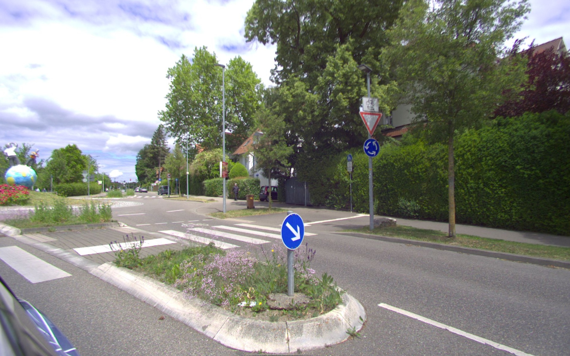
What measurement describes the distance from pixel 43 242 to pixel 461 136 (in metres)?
11.2

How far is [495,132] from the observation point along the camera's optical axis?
1067 cm

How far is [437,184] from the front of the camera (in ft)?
39.9

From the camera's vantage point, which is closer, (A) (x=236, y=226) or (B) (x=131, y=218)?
(A) (x=236, y=226)

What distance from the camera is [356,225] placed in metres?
11.7

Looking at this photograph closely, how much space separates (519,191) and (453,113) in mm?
4227

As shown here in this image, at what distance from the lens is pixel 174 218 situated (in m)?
14.0

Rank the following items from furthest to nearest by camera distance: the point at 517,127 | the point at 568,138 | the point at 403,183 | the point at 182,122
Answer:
1. the point at 182,122
2. the point at 403,183
3. the point at 517,127
4. the point at 568,138

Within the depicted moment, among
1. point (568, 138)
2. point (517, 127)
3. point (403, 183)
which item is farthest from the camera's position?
point (403, 183)

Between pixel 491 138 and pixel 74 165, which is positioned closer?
pixel 491 138

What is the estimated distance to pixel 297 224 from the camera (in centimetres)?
1170

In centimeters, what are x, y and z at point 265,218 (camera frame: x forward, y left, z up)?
(1404, 71, -191)

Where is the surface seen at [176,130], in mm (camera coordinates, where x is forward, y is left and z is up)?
(52490, 18463, 7987)

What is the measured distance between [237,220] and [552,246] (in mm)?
10441

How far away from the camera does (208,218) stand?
14.4 m

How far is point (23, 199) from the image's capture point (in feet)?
63.3

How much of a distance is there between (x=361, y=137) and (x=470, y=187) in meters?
8.65

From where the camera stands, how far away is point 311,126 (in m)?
18.2

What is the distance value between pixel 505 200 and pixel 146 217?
48.3 feet

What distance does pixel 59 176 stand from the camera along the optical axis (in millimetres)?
45897

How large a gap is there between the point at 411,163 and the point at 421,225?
9.86 feet

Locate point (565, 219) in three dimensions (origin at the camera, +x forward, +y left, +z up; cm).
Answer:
(869, -836, -122)

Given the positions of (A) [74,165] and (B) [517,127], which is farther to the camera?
(A) [74,165]
